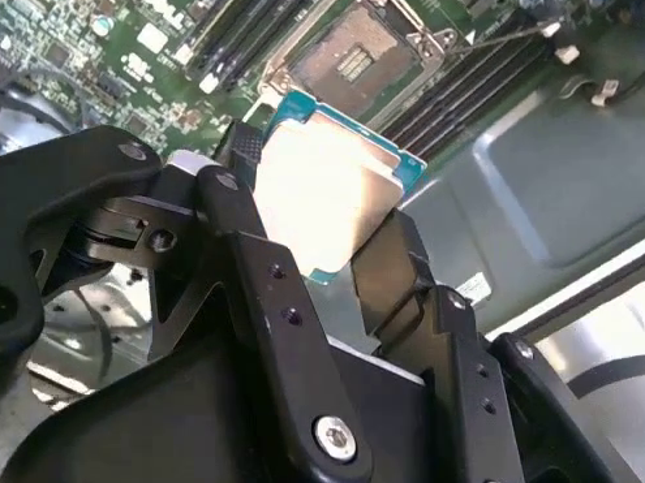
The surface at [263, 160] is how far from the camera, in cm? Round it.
around 14 centimeters
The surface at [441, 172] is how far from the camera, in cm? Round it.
around 34 centimeters
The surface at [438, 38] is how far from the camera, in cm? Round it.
around 29 centimeters
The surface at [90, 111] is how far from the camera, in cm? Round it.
around 31 centimeters
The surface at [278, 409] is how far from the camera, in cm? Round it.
around 6 centimeters
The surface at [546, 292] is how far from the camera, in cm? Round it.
around 22 centimeters
